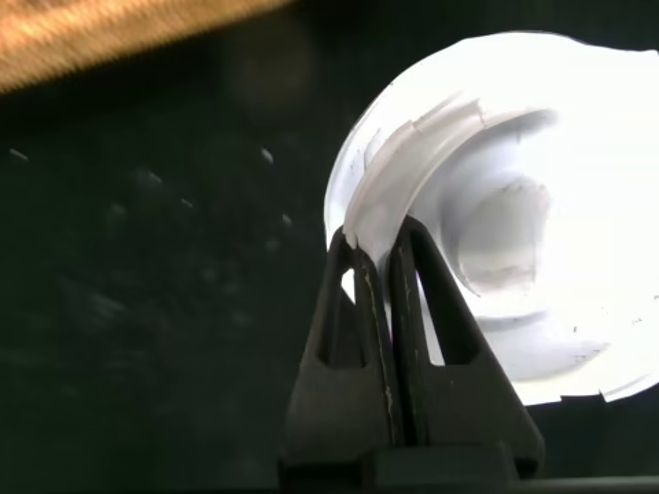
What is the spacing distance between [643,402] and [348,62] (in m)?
0.372

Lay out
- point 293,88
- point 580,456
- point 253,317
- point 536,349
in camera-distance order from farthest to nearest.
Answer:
point 580,456 → point 253,317 → point 293,88 → point 536,349

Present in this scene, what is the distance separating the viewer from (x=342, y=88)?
0.779 feet

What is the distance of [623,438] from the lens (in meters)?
0.376

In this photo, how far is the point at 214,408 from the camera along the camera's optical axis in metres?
0.267

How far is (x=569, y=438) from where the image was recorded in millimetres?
356

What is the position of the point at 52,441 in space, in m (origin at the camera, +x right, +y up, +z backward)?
(-0.156, -0.109, -0.251)

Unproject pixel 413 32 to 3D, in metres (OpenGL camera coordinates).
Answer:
(0.046, 0.117, -0.240)

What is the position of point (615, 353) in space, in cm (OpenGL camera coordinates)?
(9.0, -3.3, -13.6)

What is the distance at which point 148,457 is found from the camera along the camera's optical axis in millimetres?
268

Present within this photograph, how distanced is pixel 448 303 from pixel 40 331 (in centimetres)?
22.7

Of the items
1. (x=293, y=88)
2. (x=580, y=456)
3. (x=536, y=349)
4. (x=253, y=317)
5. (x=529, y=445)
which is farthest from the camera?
(x=580, y=456)

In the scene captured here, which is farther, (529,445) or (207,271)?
(207,271)

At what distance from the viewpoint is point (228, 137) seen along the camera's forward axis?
228 mm

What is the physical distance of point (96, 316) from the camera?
23.6cm

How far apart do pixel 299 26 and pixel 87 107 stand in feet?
0.362

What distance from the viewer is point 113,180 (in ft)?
0.728

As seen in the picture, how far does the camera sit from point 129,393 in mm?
253

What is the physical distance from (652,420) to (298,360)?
0.331 m

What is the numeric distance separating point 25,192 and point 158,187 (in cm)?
6.1

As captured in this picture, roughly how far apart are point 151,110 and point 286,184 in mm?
75

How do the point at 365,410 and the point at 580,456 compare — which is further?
the point at 580,456

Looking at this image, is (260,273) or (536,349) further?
(260,273)
